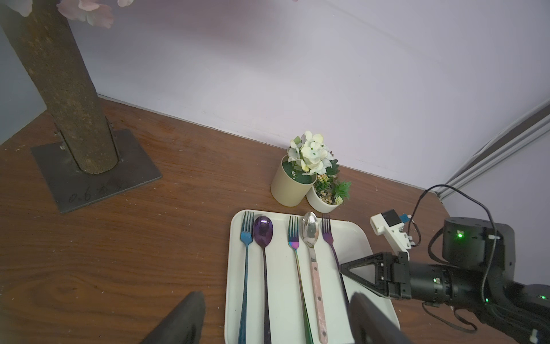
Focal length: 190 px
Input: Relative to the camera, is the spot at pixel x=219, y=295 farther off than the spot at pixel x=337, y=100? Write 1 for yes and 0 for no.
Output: 0
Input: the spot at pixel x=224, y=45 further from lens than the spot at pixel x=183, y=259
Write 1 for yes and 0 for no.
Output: 1
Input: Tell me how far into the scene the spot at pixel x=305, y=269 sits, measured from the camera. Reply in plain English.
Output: The range from the camera to the spot at pixel x=305, y=269 is 372 mm.
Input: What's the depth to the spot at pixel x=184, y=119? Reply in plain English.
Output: The depth of the spot at pixel x=184, y=119 is 511 mm.
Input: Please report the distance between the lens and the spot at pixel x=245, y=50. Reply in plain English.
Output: The z-distance from the camera to the spot at pixel x=245, y=50 is 407 mm.
